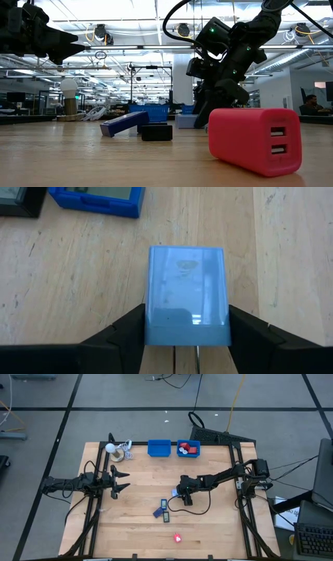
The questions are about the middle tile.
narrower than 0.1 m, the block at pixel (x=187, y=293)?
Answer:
Yes
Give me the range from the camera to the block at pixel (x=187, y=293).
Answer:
Close to 87 mm.
